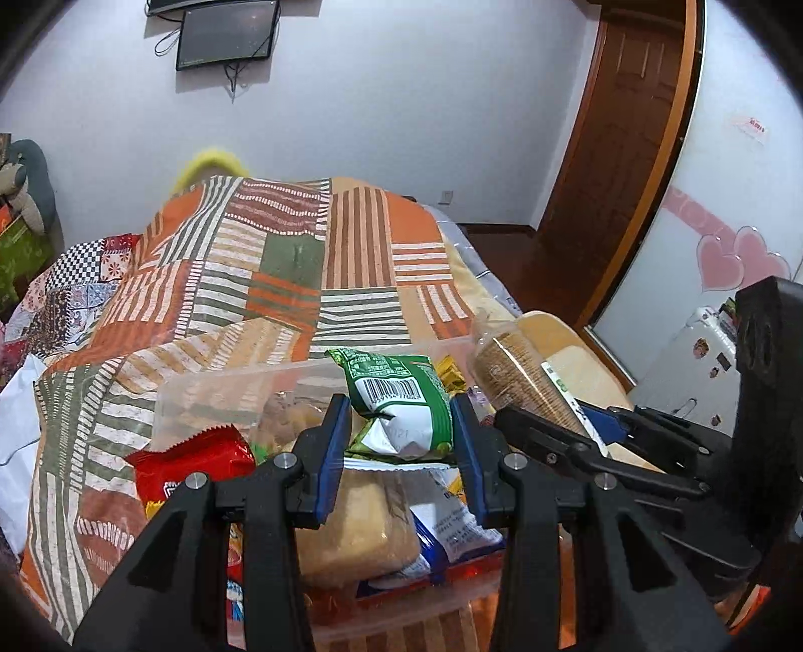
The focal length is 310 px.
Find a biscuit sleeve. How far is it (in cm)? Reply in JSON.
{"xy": [507, 371], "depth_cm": 14.2}
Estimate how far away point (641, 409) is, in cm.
14.0
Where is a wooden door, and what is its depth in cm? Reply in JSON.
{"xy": [623, 151], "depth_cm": 128.7}
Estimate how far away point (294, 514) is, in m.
0.062
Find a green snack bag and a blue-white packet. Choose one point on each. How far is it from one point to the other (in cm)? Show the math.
Green snack bag: at (397, 401), depth ~ 10.7 cm
Blue-white packet: at (452, 517), depth ~ 13.6 cm
Gap in the image plane ~ 7.8 cm
Depth gap = 13.6 - 10.7 = 2.9 cm
Total distance = sqrt(gap in the image plane**2 + depth gap**2) = sqrt(7.8**2 + 2.9**2) = 8.3 cm
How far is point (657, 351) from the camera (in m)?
0.944
